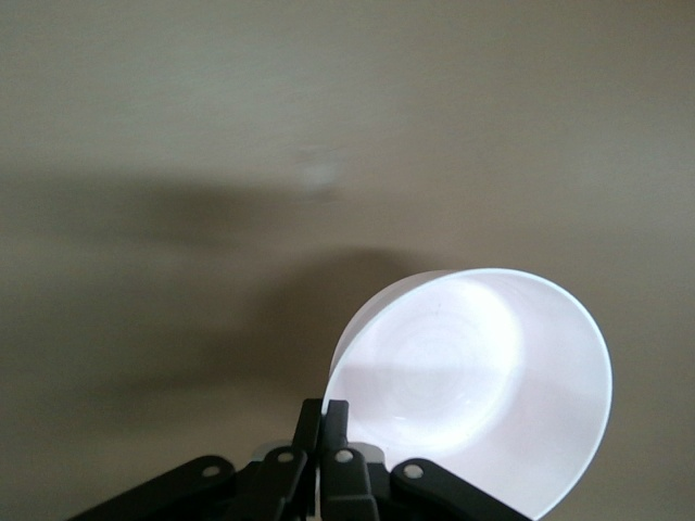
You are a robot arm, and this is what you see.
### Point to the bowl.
(x=478, y=380)

